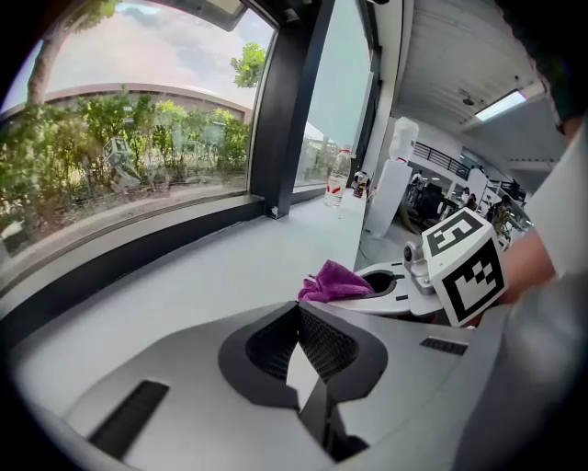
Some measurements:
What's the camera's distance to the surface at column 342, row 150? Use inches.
23.3
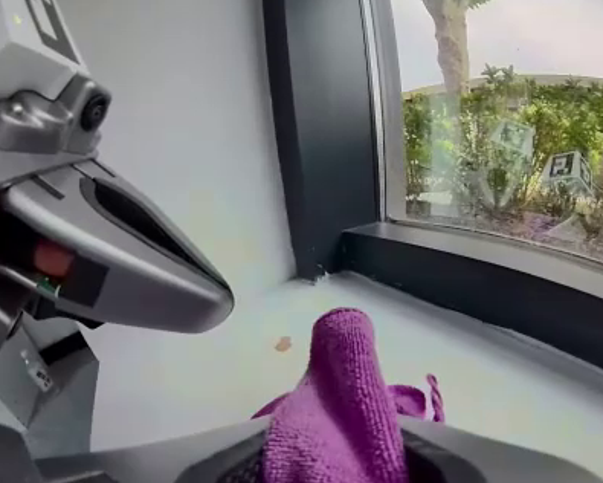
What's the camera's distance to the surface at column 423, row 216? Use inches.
11.3
